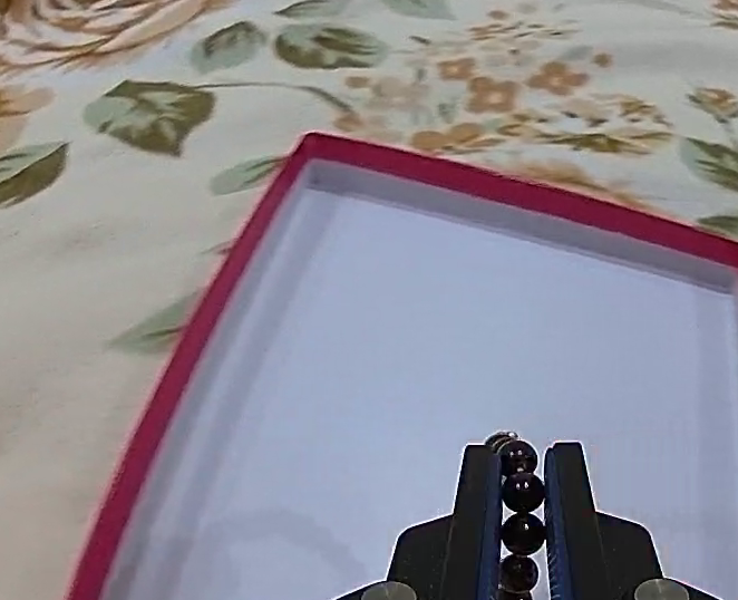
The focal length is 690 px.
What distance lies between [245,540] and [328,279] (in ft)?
0.378

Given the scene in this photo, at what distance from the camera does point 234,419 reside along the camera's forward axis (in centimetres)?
24.2

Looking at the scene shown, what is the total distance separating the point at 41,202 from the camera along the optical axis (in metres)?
0.330

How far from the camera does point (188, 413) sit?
0.777 feet

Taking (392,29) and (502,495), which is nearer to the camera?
(502,495)

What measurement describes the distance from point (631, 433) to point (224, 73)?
12.04 inches

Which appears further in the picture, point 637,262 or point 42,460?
point 637,262

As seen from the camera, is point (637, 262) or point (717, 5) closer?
point (637, 262)

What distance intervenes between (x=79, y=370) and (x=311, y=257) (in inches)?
4.36

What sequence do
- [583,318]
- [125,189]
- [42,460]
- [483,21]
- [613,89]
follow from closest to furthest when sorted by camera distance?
[42,460], [583,318], [125,189], [613,89], [483,21]

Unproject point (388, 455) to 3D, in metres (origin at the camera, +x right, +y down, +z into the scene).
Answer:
(0.006, 0.054, 0.238)

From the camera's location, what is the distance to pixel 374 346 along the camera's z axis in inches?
10.49

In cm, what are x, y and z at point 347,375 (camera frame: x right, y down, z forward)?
(-0.8, 2.8, 25.7)

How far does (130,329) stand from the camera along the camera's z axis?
280 millimetres

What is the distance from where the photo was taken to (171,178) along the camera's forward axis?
1.119 feet

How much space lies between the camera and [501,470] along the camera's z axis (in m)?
0.115

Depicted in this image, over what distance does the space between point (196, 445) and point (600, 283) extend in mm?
184

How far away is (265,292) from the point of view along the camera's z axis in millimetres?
279

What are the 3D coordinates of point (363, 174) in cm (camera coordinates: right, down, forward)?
(-0.3, -5.7, 31.0)

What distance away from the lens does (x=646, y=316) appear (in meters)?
0.283

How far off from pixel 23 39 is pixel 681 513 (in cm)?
46.8

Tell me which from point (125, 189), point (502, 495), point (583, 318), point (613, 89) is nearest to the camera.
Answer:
point (502, 495)

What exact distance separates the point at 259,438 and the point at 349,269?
0.086m
